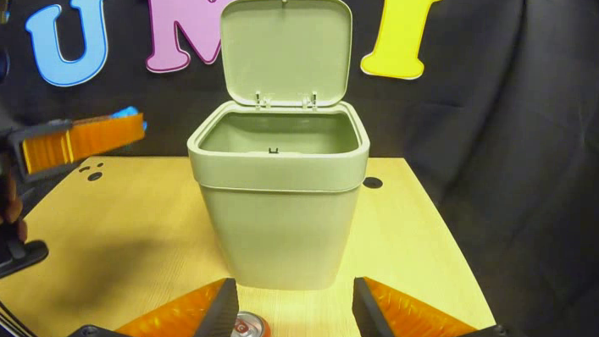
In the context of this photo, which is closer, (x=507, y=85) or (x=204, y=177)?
(x=204, y=177)

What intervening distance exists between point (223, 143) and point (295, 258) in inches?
8.60

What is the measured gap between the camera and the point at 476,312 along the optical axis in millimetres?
316

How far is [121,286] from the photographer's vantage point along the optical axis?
0.37 m

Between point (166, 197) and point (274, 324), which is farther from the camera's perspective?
point (166, 197)

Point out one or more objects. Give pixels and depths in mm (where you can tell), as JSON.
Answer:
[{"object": "paper", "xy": [124, 111]}, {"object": "bin", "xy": [280, 210], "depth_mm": 292}, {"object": "red can", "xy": [250, 336], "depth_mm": 224}]

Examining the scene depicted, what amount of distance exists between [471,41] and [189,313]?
2.362ft

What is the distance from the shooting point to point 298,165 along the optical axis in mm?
256

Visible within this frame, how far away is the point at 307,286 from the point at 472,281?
0.985 feet

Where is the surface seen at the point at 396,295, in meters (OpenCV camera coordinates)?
(0.049, 0.072, 0.116)

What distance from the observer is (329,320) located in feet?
1.14

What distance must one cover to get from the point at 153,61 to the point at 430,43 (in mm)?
632

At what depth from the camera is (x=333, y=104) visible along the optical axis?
411 millimetres

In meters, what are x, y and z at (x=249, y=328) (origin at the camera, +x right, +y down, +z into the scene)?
(-0.051, 0.188, 0.232)

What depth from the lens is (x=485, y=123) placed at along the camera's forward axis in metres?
0.60

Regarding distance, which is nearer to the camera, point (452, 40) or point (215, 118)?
point (215, 118)

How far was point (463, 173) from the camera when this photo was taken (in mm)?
714

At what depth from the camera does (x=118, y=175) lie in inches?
27.31
